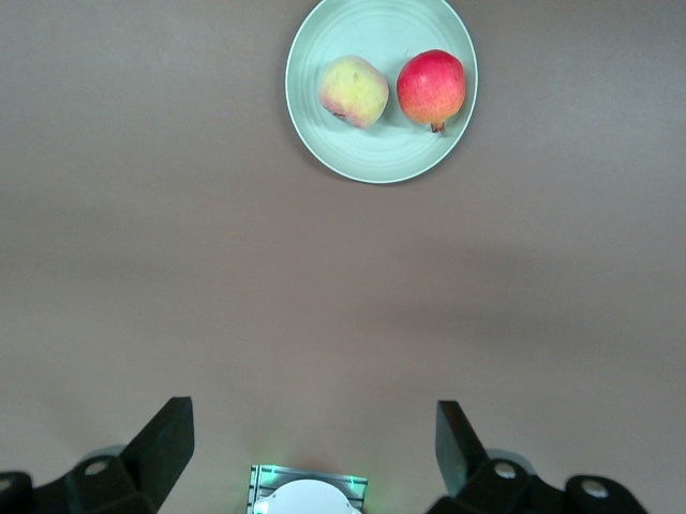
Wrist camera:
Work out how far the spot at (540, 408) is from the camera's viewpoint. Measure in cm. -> 64.5
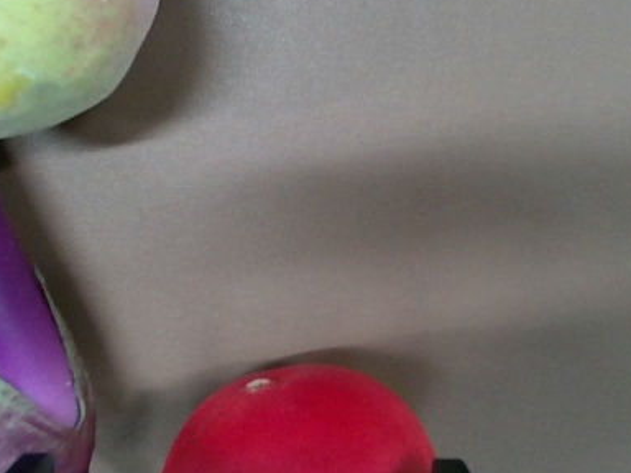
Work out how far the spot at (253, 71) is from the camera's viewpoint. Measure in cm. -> 17.6
